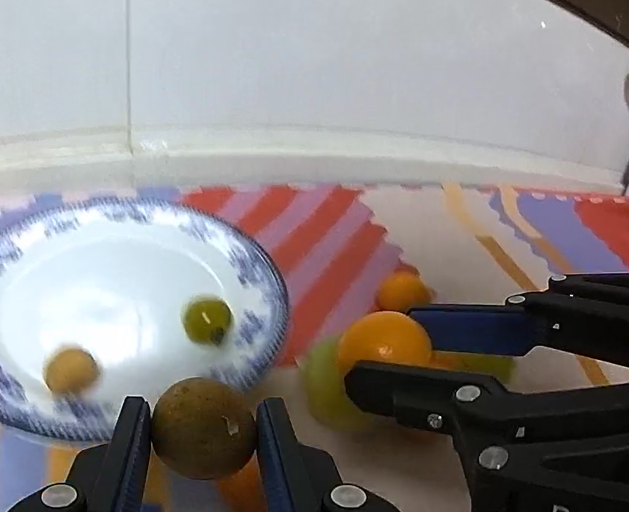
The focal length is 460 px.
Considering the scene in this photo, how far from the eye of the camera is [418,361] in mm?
166

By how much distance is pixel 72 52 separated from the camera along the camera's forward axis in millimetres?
290

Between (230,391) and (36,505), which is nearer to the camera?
(36,505)

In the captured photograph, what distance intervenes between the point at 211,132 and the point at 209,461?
1.056 ft

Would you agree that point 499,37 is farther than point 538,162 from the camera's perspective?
No

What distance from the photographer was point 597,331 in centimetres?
14.5

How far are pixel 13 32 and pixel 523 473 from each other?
0.38m

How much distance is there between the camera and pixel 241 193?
0.39 metres

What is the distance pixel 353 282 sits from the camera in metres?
0.34

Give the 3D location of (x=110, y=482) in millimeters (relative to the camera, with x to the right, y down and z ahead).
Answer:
(-37, 43, 73)

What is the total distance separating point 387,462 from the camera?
0.719ft

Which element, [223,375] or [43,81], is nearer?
[223,375]

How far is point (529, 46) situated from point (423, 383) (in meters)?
0.45

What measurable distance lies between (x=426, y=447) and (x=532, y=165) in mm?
424

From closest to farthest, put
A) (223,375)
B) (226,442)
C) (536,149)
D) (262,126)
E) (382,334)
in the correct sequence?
1. (226,442)
2. (382,334)
3. (223,375)
4. (262,126)
5. (536,149)

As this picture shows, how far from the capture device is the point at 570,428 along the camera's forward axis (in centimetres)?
9.9

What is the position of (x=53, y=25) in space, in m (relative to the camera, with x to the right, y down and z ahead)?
(-0.181, -0.178, 0.271)

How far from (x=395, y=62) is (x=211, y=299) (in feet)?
0.93

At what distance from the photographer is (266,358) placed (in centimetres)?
24.2

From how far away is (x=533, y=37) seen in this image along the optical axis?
0.42m

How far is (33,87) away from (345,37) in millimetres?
259

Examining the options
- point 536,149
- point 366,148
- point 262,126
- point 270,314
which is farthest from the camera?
point 536,149

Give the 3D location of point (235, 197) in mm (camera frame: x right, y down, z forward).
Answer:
(-66, -50, 386)
